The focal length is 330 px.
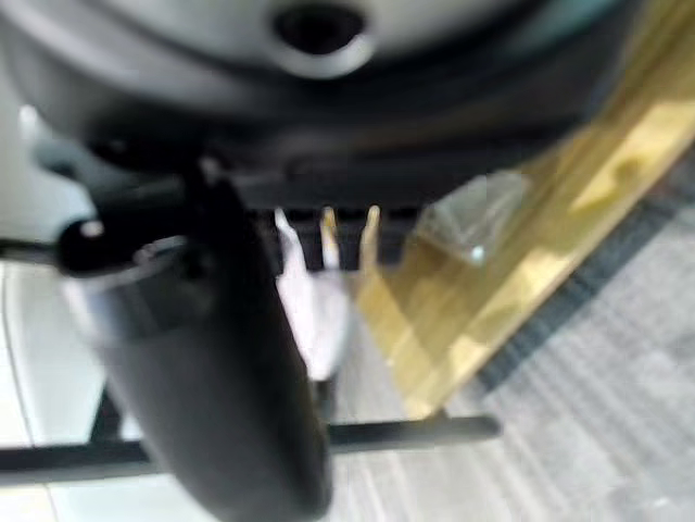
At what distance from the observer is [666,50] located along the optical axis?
212 mm

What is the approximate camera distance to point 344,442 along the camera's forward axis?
35.8cm

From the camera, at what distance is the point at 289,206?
0.269 ft

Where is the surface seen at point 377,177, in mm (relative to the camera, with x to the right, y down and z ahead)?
(6, -18, 63)

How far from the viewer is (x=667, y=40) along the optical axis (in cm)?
21.1

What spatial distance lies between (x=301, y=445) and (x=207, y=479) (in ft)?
0.069

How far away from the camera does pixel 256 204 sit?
0.268ft

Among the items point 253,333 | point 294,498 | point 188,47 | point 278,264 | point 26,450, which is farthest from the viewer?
point 26,450

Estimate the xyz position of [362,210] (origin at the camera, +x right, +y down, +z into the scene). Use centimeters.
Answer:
(0.7, -2.7, 14.2)

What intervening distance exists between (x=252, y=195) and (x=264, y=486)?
0.222 feet

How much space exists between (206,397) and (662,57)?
0.330 meters

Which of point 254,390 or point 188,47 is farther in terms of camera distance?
point 254,390

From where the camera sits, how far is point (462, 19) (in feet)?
0.132

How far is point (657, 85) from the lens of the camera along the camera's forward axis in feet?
0.709

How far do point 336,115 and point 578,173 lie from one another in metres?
0.288

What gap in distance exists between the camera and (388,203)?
78 mm

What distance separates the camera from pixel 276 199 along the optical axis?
77 mm

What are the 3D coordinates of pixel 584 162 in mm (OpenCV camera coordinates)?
(187, -86, 256)

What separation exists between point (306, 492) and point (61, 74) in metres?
0.095

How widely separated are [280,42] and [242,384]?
0.056 m

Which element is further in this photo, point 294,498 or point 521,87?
point 294,498

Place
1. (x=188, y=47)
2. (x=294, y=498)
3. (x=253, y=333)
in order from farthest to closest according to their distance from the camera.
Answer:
1. (x=294, y=498)
2. (x=253, y=333)
3. (x=188, y=47)

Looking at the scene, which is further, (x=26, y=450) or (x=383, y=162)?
(x=26, y=450)
